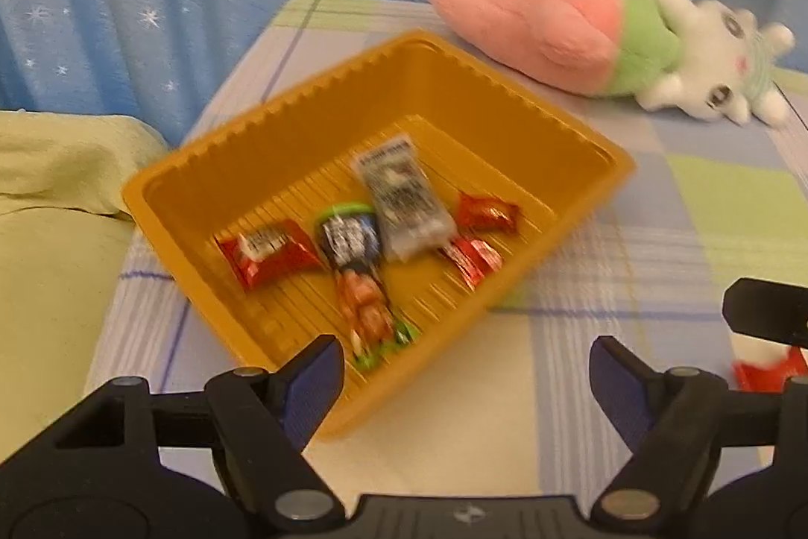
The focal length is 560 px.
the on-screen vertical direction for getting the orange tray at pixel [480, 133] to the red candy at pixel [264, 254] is down
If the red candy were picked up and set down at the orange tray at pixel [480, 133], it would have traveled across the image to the right.
